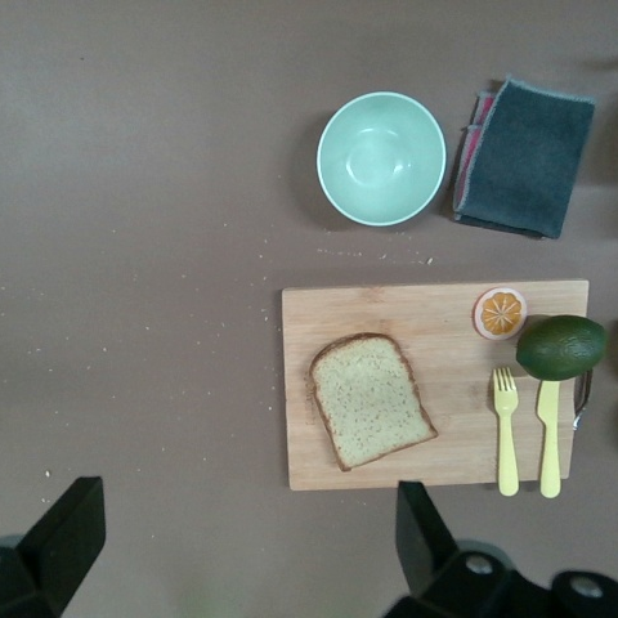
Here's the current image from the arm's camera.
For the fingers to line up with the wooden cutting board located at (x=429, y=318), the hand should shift 167 millimeters to the right.
